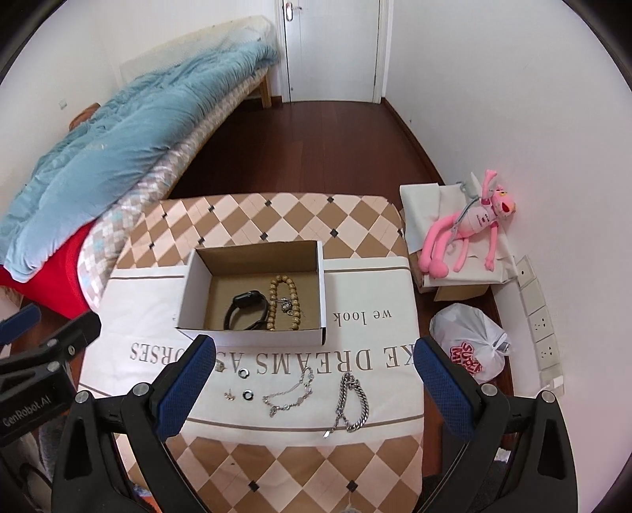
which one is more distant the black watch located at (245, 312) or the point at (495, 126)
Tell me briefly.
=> That's the point at (495, 126).
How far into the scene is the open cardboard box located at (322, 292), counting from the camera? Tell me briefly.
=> Roughly 10.9 inches from the viewpoint.
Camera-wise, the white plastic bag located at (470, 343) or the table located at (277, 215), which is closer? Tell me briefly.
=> The table is closer.
